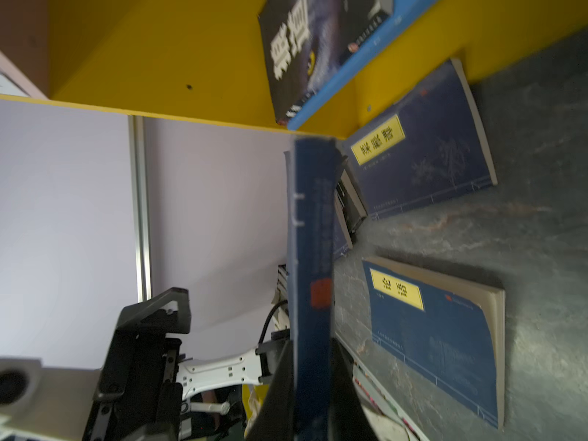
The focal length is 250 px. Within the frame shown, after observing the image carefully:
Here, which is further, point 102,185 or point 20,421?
point 102,185

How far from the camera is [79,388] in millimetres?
223

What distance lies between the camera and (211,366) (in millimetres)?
515

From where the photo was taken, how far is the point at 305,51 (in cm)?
26.1

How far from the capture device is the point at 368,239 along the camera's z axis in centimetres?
41.9

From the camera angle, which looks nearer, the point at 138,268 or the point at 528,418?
the point at 528,418

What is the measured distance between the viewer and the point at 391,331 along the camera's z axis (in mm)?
364

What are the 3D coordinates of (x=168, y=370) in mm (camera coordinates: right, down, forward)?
(-124, 140, 259)

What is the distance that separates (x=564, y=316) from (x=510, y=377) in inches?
3.17

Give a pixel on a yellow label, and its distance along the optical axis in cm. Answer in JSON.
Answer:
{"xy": [377, 140], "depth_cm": 34.5}

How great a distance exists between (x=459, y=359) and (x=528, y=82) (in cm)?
26.9

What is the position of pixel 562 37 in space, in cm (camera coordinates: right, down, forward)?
(21.9, -14.0, 18.3)

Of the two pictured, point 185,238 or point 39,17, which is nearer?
point 39,17

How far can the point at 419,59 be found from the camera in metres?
0.29

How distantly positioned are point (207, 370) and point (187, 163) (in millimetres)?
461

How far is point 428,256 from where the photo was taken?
1.026 feet

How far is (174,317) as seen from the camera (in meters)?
0.26

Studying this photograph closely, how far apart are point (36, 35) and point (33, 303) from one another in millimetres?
614
